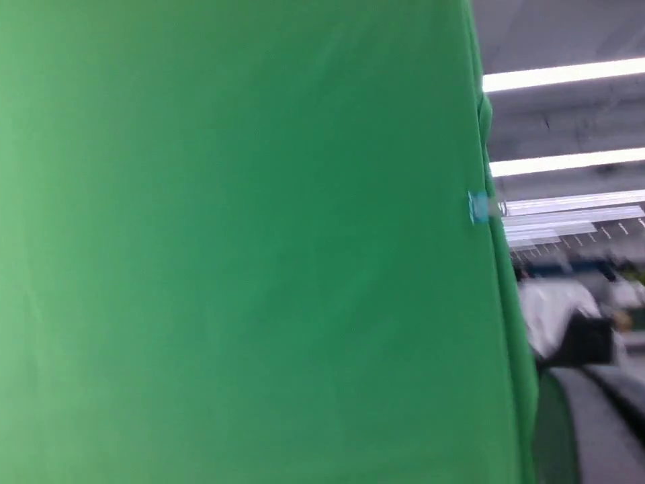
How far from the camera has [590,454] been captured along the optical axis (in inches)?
3.37

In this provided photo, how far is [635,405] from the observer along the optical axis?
0.100 metres

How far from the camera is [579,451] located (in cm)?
8.7

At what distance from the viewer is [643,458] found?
0.085 meters
